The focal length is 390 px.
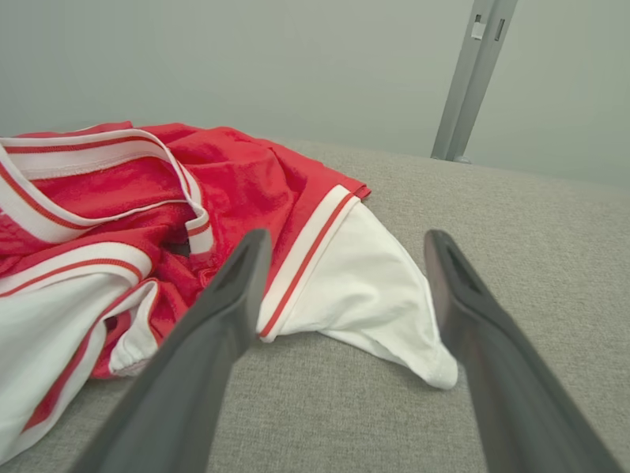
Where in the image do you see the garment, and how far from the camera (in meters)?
(67,233), 0.195 meters

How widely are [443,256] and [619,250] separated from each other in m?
0.329

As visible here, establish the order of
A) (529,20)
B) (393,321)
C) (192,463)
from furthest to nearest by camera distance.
(529,20) > (393,321) > (192,463)

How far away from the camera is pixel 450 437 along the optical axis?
0.191 metres

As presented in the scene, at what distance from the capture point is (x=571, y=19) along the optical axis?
0.605 meters

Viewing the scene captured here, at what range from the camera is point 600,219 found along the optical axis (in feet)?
1.199

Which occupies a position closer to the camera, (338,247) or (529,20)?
(338,247)

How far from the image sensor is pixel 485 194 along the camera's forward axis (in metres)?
0.380

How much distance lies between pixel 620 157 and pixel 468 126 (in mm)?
326

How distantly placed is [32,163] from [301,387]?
0.600ft

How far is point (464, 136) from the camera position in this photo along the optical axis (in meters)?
0.746

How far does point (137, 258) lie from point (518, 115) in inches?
29.29

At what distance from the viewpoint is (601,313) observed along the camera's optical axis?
0.845ft

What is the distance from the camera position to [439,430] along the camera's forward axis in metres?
0.193

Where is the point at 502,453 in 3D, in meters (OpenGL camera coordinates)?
(0.031, -0.036, -0.062)

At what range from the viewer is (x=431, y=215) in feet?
1.097

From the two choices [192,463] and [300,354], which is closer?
[192,463]

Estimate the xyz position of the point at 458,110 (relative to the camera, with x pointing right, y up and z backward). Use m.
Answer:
(0.272, 0.238, -0.709)
